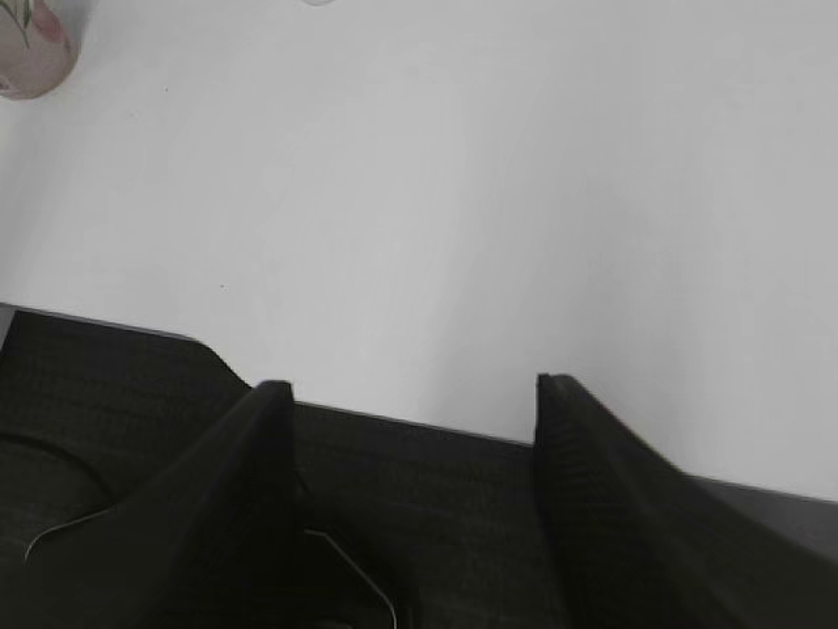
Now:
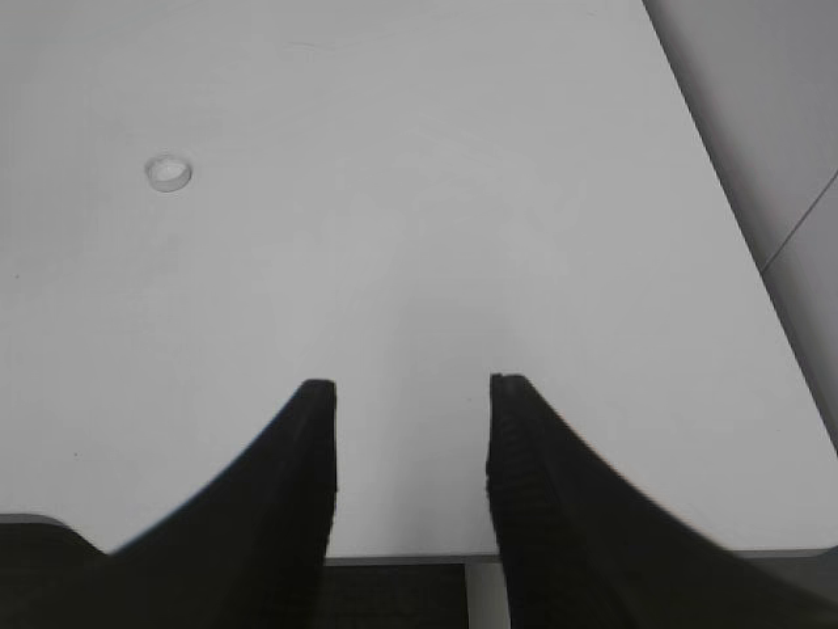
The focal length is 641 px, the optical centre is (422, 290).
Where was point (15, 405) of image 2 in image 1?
[172, 233]
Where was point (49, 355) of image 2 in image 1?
[203, 187]
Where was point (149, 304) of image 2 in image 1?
[298, 146]
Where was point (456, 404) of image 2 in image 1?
[596, 308]
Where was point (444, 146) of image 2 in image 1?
out of view
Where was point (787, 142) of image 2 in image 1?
out of view
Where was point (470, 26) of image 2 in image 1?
out of view
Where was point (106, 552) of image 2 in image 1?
[249, 387]
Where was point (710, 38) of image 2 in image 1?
out of view
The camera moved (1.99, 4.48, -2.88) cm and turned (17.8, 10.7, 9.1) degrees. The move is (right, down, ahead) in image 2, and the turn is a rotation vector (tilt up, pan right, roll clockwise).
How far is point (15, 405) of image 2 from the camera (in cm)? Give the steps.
In image 1: (172, 233)
Lens distortion: small
With the camera's turn undone = (172, 233) rotated by (-17.8, -10.7, -9.1) degrees = (20, 496)
Parallax in y = 496 - 405 = 91 px
Pixels from centre = 496 - 290 = 206 px
Depth = (focal length · move down - pixels from centre · move ahead) / parallax = (641 · 4.48 - 206 · (-2.88)) / 91 = (2871.68 - (-593.28)) / 91 = 3464.96 / 91 = 38.1 cm
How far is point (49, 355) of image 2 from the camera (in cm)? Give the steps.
In image 1: (203, 187)
Lens distortion: small
With the camera's turn undone = (203, 187) rotated by (-17.8, -10.7, -9.1) degrees = (57, 437)
Parallax in y = 437 - 355 = 82 px
Pixels from centre = 437 - 290 = 147 px
Depth = (focal length · move down - pixels from centre · move ahead) / parallax = (641 · 4.48 - 147 · (-2.88)) / 82 = (2871.68 - (-423.36)) / 82 = 3295.04 / 82 = 40.2 cm
